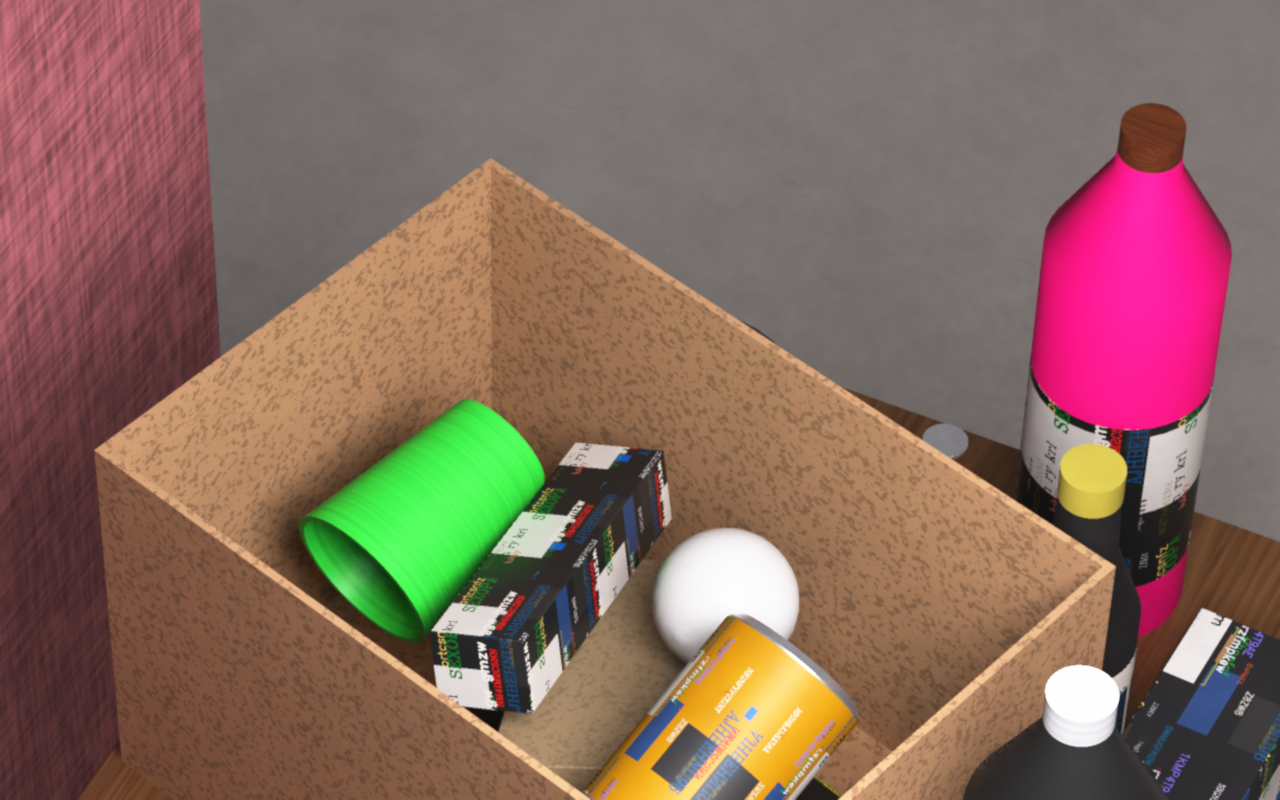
> Measure the straight-line distance from the surface at (1177, 781) to the ball at (722, 588). I need it in cm. No need to be exact. Reply in plain English.
About 25 centimeters apart.
> Measure the straight-line distance from the cup at (424, 518) to the surface at (885, 205). I need it in cm. No need to be exact. Reply in plain English.
About 138 centimeters apart.
> Measure the straight-line distance from the bottle at (1130, 346) to the surface at (727, 497). I need it in cm. No need to be exact. Reply in plain English.
About 21 centimeters apart.
> Measure the straight-line distance from the surface at (118, 759) to the box at (551, 578). I need it in cm. No need to be exact. Reply in plain English.
About 27 centimeters apart.
> Measure the straight-line distance from the surface at (820, 574) to the surface at (522, 733). I need it in cm. No need to be exact. Reply in plain English.
About 20 centimeters apart.
